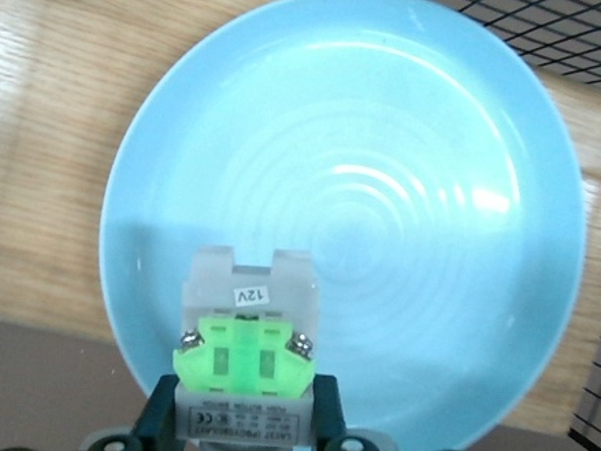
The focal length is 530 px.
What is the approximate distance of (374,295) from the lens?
0.708 feet

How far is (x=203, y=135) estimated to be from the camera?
189 millimetres

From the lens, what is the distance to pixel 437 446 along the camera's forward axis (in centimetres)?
22.1

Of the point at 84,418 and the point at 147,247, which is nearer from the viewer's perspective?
the point at 147,247

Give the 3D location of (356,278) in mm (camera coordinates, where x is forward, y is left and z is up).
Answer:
(213, -22, -21)

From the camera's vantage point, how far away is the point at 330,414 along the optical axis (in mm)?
136

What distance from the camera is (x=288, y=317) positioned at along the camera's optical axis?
0.479 ft

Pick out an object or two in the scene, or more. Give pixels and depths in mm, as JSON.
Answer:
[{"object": "plate", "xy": [385, 163], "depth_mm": 206}, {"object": "red button", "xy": [245, 369], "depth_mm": 139}]

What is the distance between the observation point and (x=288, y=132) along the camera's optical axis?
7.71 inches

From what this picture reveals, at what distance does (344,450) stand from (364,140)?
118mm

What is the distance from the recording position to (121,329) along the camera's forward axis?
18.1cm

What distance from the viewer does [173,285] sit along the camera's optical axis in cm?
19.6

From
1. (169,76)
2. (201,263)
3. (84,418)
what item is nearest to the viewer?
(201,263)

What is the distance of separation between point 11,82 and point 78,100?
0.076 ft

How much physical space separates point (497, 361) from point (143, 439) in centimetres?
16.0

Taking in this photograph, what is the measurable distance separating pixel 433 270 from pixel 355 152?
59 mm

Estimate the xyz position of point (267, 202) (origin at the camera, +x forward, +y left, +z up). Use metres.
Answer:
(0.200, 0.013, 0.009)

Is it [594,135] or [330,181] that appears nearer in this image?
[330,181]
